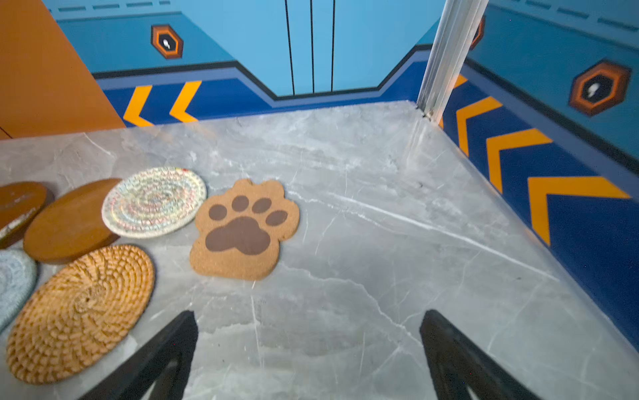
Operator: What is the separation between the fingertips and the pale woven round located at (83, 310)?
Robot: approx 22.8 cm
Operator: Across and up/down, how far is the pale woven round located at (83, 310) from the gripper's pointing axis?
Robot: left by 19.8 cm / down by 8.7 cm
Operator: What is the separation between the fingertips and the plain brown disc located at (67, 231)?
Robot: approx 30.6 cm
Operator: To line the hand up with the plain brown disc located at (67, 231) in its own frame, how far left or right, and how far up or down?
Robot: left by 26.4 cm / down by 5.7 cm
